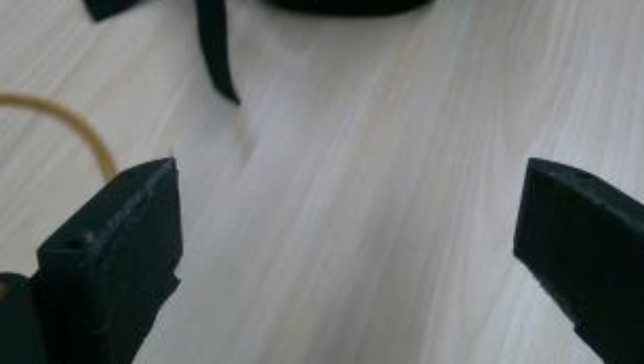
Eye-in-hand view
> Camera-to-point at <619, 291> range, in inches?
About 2.9 inches.
> Is the camera closer to the point at <240, 165> than to the point at <558, 215>? (yes/no)
No
> Length of the straight line joining the point at <619, 291> and the point at <240, 165>, in inches?
6.3 inches
> how about the point at <74, 118>, is it farther than 4 inches from the camera
(yes/no)
Yes
> Depth of the point at <66, 118> from the viewer, in inches?
I'd estimate 8.6 inches.
> Does the point at <59, 91> fall at a range of less than 18 inches from the camera? (yes/no)
Yes
